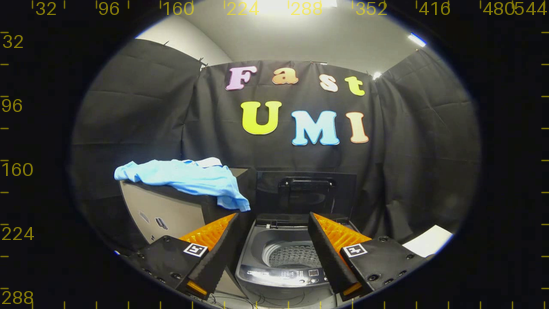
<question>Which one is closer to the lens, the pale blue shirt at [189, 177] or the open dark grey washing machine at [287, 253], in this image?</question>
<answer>The pale blue shirt</answer>
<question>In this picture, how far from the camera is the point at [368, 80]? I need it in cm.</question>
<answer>Approximately 104.6 centimetres</answer>
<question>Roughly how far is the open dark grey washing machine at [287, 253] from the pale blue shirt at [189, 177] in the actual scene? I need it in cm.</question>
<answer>Approximately 49.0 centimetres</answer>
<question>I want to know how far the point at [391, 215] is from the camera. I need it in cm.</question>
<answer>Approximately 72.6 centimetres</answer>
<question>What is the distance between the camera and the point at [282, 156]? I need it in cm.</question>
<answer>Approximately 102.6 centimetres</answer>
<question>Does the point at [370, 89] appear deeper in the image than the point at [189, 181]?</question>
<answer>Yes</answer>
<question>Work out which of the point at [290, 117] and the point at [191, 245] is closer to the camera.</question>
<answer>The point at [191, 245]</answer>
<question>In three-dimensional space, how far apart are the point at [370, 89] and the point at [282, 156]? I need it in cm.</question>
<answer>Approximately 122.0 centimetres</answer>
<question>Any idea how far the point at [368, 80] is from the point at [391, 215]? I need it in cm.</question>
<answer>Approximately 152.7 centimetres</answer>
